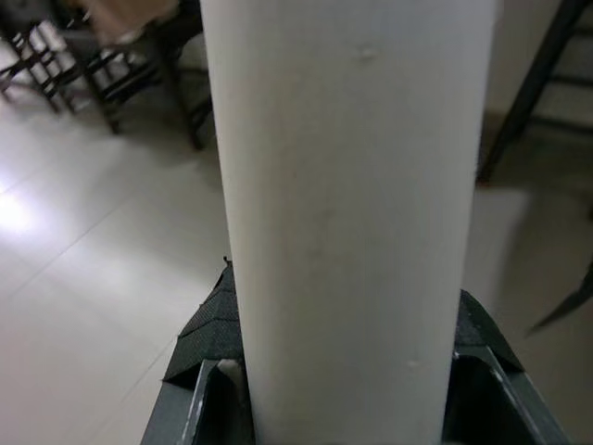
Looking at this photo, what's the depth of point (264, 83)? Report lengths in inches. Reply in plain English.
Close to 2.0 in.
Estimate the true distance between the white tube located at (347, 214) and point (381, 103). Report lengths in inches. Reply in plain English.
My estimate is 0.6 in.
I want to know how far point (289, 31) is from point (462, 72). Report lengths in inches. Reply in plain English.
Looks like 0.9 in.
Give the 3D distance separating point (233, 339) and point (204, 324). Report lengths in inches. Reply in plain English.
Straight line: 0.3 in.
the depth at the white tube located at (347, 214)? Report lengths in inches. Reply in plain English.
Somewhere near 2.1 in.
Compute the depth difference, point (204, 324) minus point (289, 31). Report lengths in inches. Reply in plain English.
by 0.9 in
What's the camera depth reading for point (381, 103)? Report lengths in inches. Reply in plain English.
Maybe 1.9 in.
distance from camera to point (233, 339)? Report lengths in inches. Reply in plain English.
Point (233, 339) sits about 2.5 in away.
